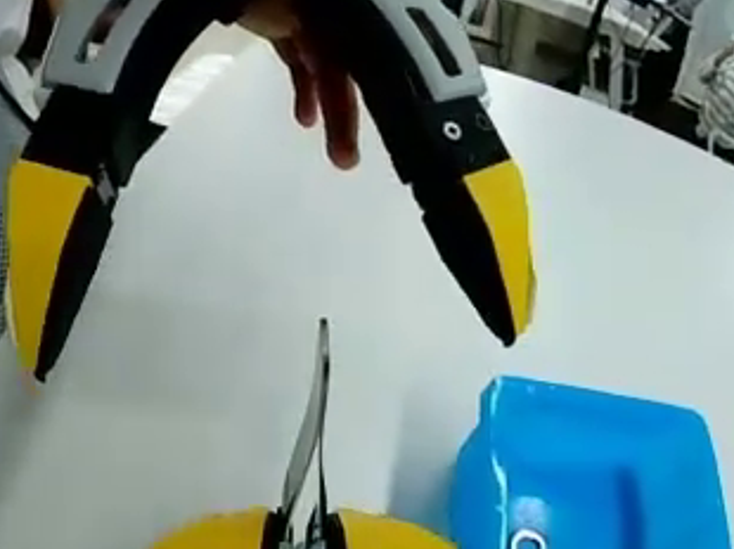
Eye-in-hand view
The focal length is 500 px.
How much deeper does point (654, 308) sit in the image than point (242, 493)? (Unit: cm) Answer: Something like 14.8 cm.
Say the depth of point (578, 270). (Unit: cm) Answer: 34.4 cm.
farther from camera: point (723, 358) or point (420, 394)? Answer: The farther one is point (723, 358).
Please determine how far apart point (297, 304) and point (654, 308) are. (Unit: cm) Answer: Just about 26.5 cm.
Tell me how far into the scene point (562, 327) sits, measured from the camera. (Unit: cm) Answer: About 29.6 cm.
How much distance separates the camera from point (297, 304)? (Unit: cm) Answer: Around 26.8 cm.
